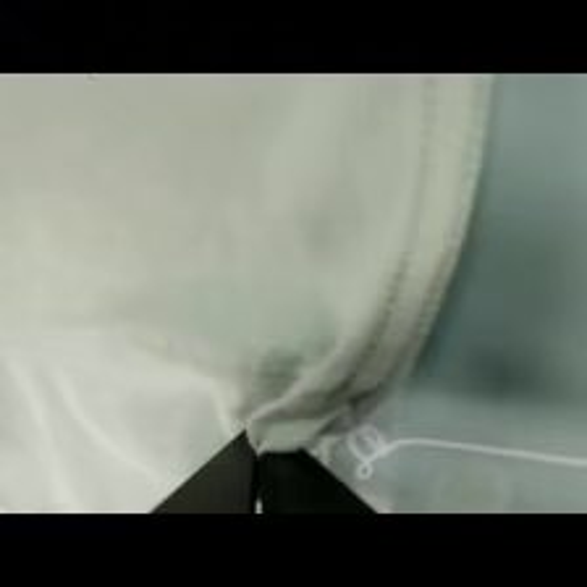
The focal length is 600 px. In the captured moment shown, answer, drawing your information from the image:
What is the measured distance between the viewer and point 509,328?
0.127 m

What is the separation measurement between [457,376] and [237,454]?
0.206 ft

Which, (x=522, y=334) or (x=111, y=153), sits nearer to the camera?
(x=522, y=334)

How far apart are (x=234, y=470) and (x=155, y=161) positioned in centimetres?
8.3

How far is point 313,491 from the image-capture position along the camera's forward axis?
0.143m

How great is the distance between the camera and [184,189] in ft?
0.518

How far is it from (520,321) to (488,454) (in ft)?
0.132

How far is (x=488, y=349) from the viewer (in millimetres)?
134

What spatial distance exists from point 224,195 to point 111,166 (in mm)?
35

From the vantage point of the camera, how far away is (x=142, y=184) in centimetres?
16.3

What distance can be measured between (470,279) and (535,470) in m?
0.051

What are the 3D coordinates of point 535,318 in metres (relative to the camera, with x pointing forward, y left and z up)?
(0.122, -0.057, 0.002)

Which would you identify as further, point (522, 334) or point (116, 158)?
point (116, 158)

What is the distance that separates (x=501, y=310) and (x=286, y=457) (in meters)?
0.070

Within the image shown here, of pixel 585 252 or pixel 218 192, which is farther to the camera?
pixel 218 192

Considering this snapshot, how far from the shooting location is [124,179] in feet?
0.542

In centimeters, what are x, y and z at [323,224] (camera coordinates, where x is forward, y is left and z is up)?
(14.2, -1.6, 2.4)

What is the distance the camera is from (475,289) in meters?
0.128

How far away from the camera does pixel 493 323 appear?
12.9cm

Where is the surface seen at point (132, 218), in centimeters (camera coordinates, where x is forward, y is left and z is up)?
(17.2, 3.5, 3.1)

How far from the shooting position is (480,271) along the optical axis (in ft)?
0.410
